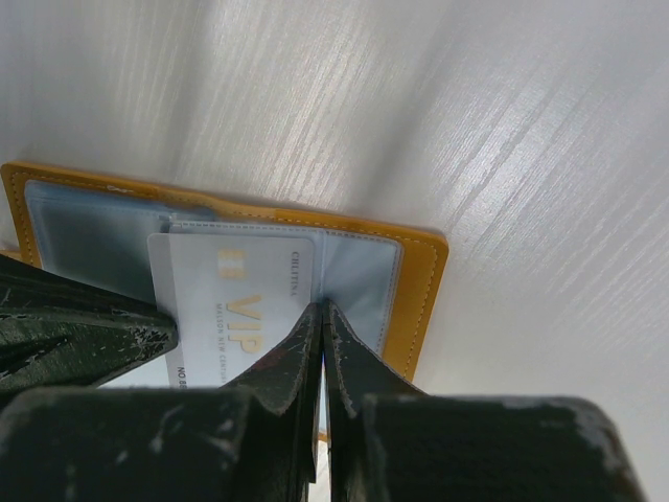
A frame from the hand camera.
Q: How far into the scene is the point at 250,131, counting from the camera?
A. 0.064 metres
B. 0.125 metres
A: B
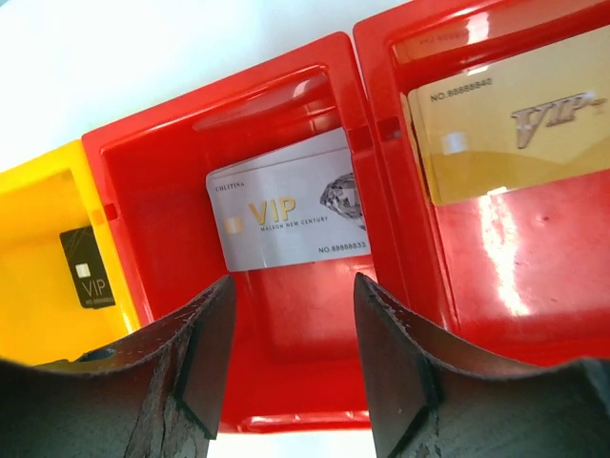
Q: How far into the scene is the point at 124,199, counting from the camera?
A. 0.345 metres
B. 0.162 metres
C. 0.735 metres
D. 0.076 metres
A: B
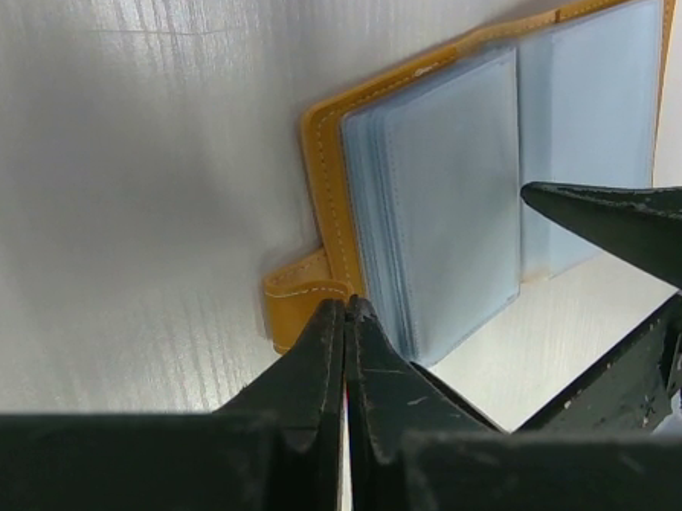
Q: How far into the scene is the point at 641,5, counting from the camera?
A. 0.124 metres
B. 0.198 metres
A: B
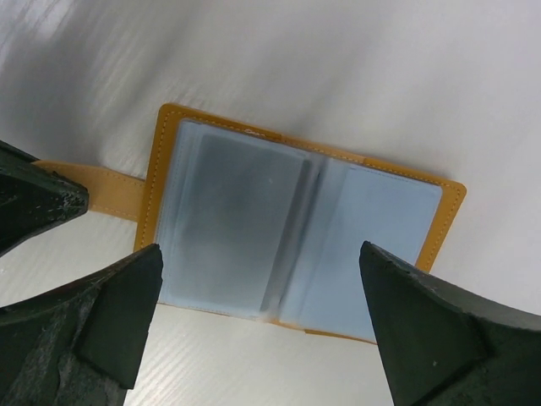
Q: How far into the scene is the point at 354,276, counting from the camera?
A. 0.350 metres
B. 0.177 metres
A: B
